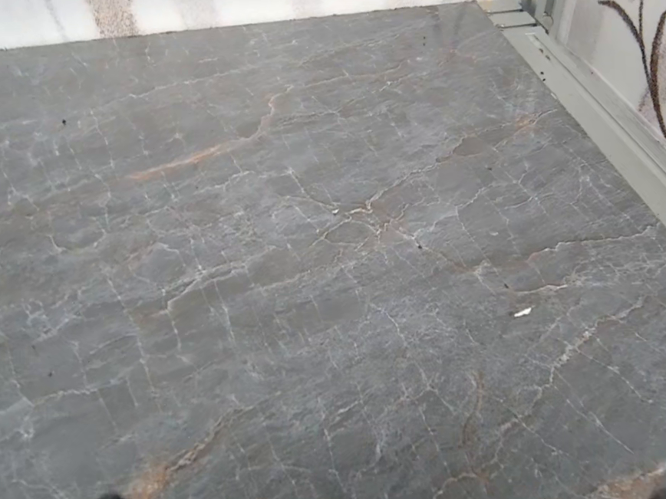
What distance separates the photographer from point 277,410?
20.1cm

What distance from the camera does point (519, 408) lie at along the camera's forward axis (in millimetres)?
193

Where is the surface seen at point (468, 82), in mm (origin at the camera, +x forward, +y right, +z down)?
(350, 96, -109)

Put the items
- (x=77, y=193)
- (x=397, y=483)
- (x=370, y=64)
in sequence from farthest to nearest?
(x=370, y=64), (x=77, y=193), (x=397, y=483)

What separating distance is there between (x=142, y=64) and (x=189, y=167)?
13.4 centimetres

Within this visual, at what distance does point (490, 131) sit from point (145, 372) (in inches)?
8.89

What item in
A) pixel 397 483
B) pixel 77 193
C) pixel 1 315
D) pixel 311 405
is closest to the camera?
pixel 397 483

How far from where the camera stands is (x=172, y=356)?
0.219m

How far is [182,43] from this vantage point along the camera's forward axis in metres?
0.410

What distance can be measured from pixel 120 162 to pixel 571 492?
27.2 cm

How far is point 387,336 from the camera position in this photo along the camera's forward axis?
0.219m

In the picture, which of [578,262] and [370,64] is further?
[370,64]

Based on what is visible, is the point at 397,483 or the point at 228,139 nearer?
the point at 397,483

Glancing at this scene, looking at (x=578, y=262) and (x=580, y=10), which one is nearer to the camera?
(x=578, y=262)

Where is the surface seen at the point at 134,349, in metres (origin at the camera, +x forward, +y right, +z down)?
(0.222, -0.079, 0.038)

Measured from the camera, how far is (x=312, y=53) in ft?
1.273

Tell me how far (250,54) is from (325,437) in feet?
0.948

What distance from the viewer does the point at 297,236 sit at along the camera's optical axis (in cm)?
26.0

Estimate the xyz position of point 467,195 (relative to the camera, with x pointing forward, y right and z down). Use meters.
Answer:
(0.273, 0.074, -0.028)

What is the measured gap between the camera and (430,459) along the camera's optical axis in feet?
0.603

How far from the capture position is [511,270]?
0.237m

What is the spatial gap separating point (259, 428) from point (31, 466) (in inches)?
3.05

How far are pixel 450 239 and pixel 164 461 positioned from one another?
0.151 metres
